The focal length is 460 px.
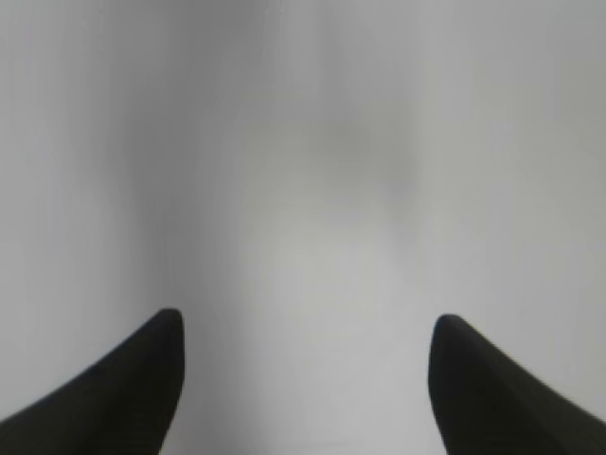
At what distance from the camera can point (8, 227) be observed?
24.9 centimetres

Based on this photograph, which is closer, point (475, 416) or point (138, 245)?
point (475, 416)

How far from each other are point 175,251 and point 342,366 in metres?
0.108

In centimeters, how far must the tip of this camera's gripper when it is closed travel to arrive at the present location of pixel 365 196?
13.1

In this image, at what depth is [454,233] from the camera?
242mm

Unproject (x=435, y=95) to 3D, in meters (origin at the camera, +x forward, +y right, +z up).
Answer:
(0.236, 0.067, 0.059)

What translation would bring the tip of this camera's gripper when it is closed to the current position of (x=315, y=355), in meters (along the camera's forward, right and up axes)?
(0.130, 0.005, -0.046)

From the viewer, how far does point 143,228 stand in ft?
0.810

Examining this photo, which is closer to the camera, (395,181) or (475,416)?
(475,416)

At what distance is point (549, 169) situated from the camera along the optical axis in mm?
237

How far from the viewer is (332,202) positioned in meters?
0.243

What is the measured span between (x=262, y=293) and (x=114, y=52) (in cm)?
14.5

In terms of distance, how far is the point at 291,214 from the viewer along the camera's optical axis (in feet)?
0.801

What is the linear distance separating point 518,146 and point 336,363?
146 mm

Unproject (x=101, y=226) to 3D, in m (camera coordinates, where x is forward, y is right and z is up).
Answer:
(0.247, -0.106, -0.007)

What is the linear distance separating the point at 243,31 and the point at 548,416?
0.702ft

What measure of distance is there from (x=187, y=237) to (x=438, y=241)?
0.132 metres

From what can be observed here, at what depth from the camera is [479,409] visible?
9.3cm

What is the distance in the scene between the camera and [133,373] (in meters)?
0.088

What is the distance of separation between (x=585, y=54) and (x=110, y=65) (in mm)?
237

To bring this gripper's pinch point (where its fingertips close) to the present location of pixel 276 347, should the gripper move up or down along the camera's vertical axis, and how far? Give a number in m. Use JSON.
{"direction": "down", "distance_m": 0.041}

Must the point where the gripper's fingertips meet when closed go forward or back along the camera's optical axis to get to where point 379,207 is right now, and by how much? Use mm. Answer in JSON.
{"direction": "forward", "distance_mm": 122}

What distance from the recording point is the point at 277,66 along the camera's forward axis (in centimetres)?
23.7

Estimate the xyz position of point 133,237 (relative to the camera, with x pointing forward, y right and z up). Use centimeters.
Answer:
(24.8, -9.0, -1.3)

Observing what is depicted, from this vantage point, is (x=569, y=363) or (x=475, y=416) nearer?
(x=475, y=416)
